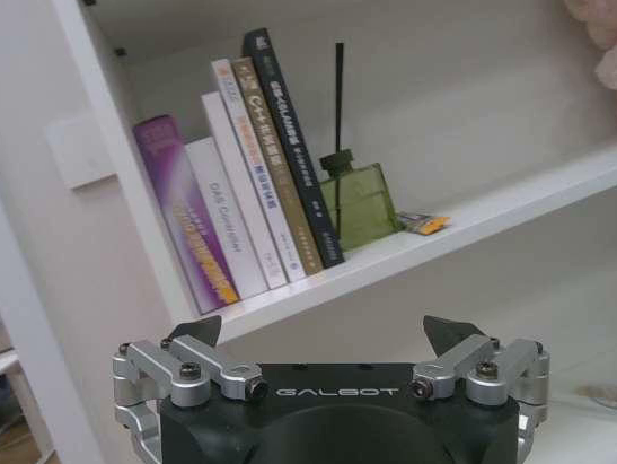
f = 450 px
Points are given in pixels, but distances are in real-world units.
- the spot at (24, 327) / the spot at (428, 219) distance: 54.4 cm
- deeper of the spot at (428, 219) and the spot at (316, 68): the spot at (316, 68)
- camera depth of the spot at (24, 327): 59.0 cm
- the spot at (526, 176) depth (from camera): 64.9 cm
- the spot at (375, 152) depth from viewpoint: 67.5 cm
